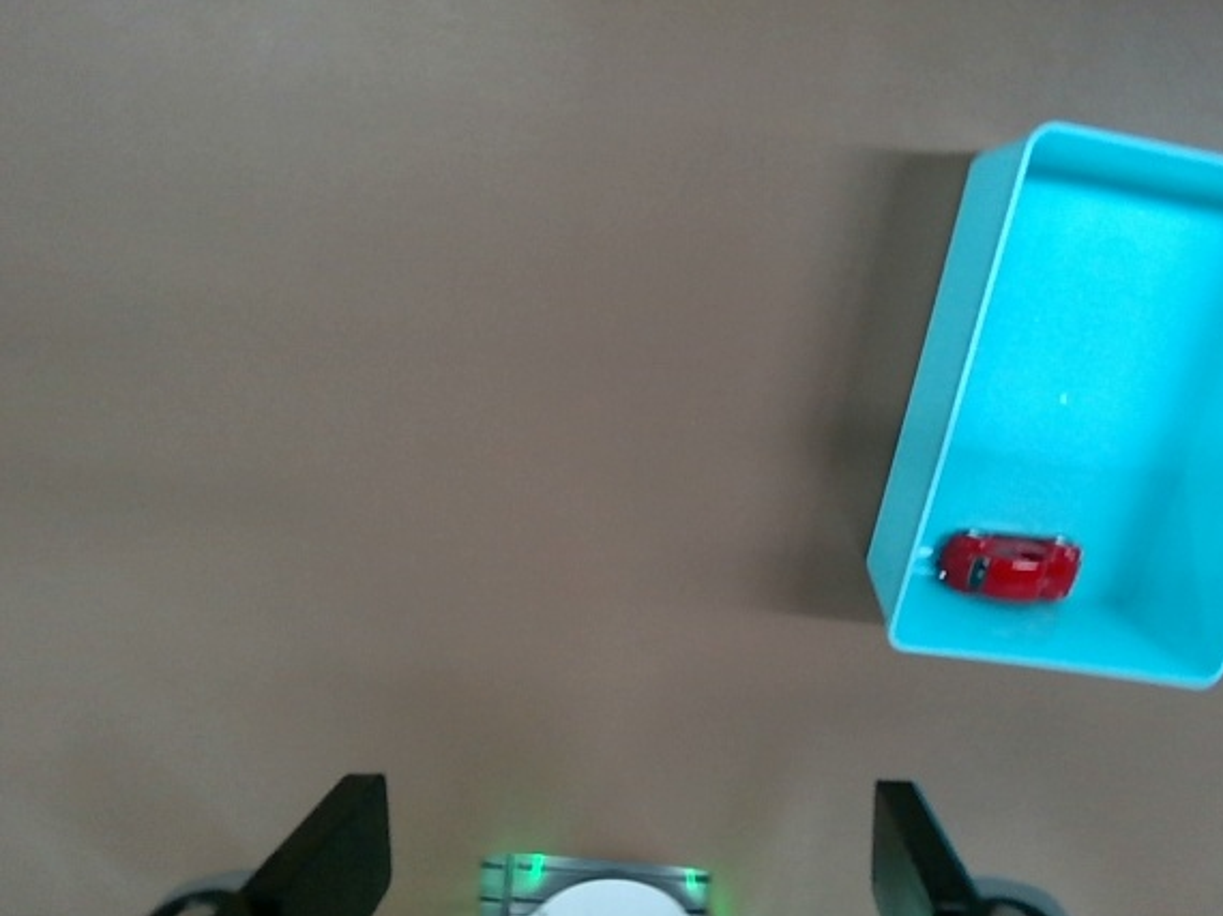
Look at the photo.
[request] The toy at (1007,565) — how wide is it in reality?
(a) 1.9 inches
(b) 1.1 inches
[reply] (a)
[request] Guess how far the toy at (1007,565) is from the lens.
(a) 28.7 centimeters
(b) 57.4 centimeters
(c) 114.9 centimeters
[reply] (b)
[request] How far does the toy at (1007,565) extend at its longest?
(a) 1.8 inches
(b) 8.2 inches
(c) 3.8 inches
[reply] (c)
